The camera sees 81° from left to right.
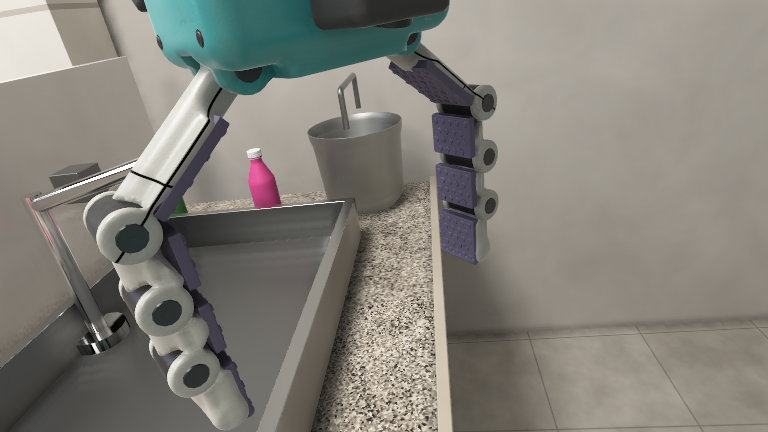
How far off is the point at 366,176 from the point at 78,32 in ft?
3.408

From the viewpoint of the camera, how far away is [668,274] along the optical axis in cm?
182.1

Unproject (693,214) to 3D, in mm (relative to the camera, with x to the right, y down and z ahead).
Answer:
(1162, -6, 1701)

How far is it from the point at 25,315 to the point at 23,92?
0.495m

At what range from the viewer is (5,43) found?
4.493ft

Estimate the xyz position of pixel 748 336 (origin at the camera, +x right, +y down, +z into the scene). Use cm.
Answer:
(145.3, 48.0, 180.7)

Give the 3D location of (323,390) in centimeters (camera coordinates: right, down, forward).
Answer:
(-9.7, 28.0, 72.8)

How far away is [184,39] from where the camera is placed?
118mm

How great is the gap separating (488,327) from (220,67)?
203.0cm

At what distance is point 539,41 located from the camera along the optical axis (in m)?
1.481

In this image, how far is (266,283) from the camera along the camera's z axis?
1.015 m

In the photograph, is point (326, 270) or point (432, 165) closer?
point (326, 270)

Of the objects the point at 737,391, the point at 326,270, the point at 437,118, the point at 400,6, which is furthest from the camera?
the point at 737,391

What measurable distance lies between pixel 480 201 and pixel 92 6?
5.783 feet

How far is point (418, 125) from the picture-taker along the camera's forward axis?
163.4cm

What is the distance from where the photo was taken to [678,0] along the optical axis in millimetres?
1399

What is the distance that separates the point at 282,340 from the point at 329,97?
1.019 m

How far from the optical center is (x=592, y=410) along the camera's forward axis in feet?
5.255

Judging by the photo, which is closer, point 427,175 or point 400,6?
point 400,6

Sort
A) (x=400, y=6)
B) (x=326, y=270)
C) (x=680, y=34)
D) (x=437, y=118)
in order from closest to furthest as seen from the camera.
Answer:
(x=400, y=6)
(x=437, y=118)
(x=326, y=270)
(x=680, y=34)

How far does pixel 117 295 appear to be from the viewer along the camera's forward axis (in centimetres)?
98.3

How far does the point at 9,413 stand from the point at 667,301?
6.938ft

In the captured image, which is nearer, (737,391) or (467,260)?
(467,260)
